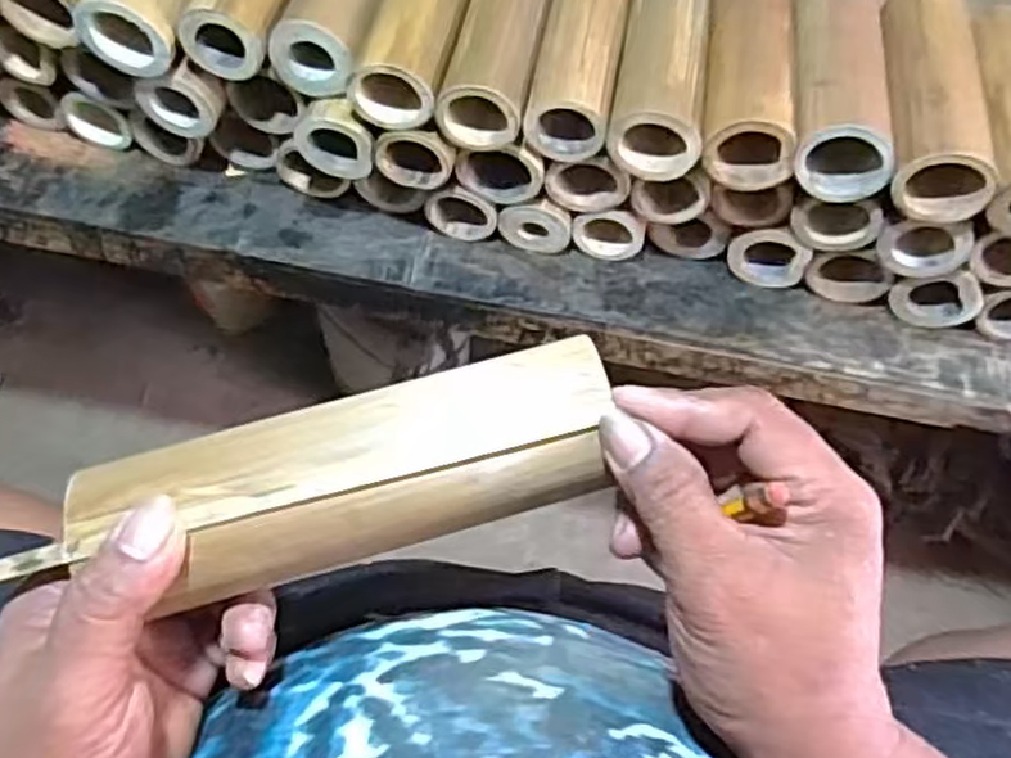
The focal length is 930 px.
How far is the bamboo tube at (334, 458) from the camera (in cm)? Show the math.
Edge pixels: (70, 557), (609, 406)
Actual size ≈ 17.9 cm
Size in pixels = √((609 - 70)² + (557 - 406)²) = 560 px
Depth = focal length × actual size / size in pixels = 930 × 17.9 / 560 = 29.7 cm
